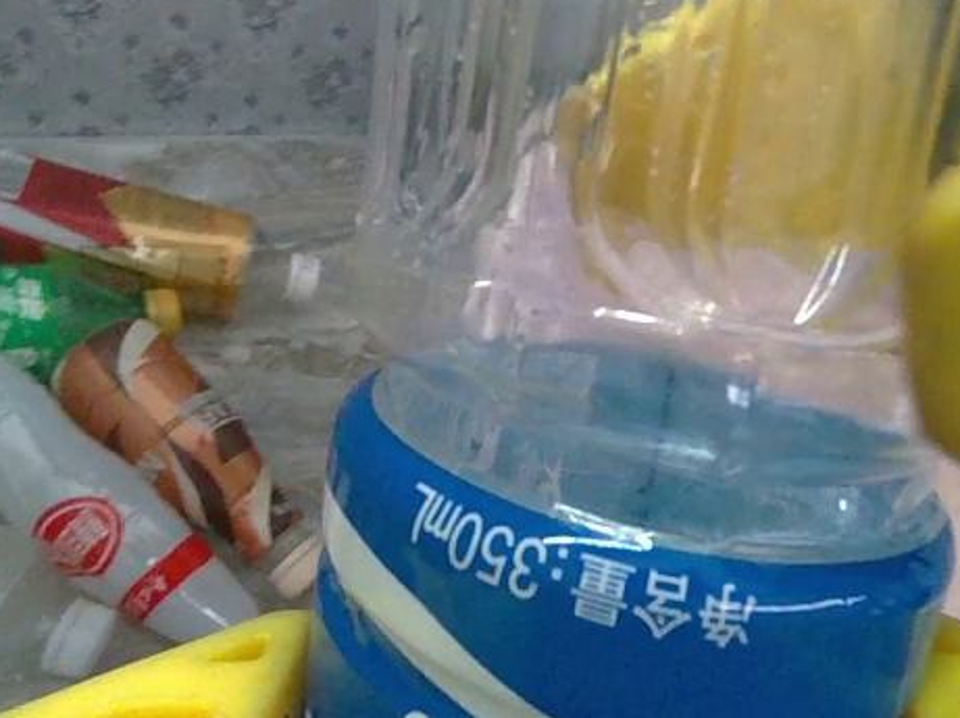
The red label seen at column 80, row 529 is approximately four centimetres in width.
